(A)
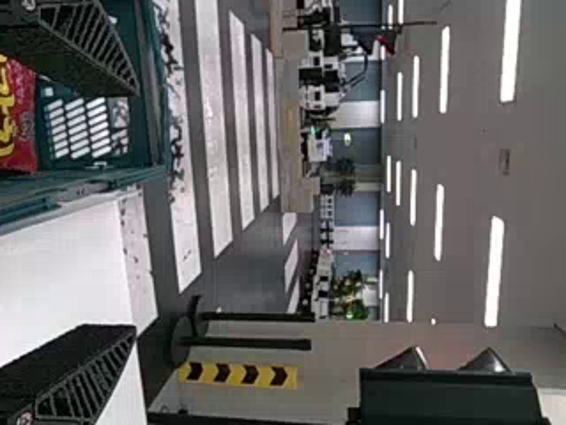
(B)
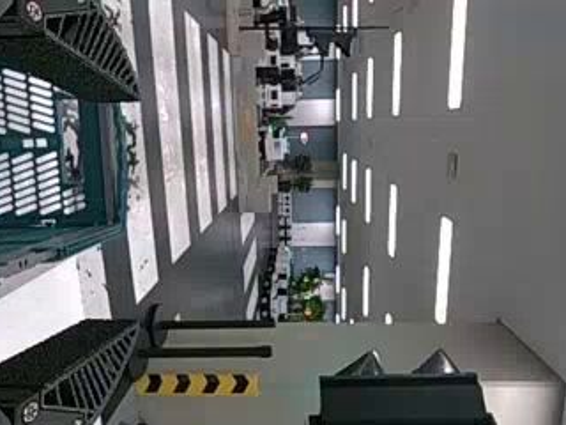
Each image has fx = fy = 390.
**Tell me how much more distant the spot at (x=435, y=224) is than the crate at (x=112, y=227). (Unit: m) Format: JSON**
{"result_m": 4.07}

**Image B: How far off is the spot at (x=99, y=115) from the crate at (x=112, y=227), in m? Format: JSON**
{"result_m": 0.12}

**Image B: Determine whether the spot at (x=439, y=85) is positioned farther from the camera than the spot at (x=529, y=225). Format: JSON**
{"result": true}

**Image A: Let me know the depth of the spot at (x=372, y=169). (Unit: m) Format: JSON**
{"result_m": 12.50}

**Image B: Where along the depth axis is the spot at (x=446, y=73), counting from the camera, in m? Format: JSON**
{"result_m": 4.09}

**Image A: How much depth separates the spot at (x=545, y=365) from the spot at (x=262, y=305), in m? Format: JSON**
{"result_m": 2.70}

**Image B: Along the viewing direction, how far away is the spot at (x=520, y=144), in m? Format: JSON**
{"result_m": 2.74}

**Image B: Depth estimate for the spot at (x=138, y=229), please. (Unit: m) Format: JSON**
{"result_m": 2.55}

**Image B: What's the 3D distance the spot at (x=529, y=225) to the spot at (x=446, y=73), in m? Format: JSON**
{"result_m": 2.14}

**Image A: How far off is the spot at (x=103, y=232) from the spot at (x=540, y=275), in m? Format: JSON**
{"result_m": 3.48}

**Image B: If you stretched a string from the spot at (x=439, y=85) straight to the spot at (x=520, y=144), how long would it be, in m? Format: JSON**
{"result_m": 1.80}

